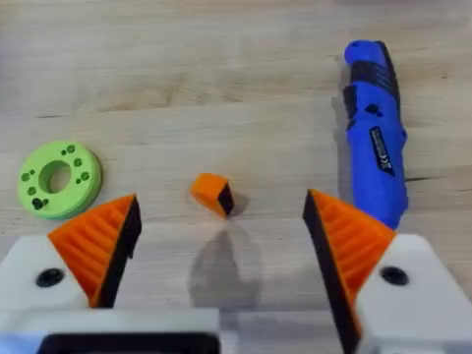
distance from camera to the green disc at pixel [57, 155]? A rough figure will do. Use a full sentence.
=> The depth of the green disc at pixel [57, 155] is 16 in.
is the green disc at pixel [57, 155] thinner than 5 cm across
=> No
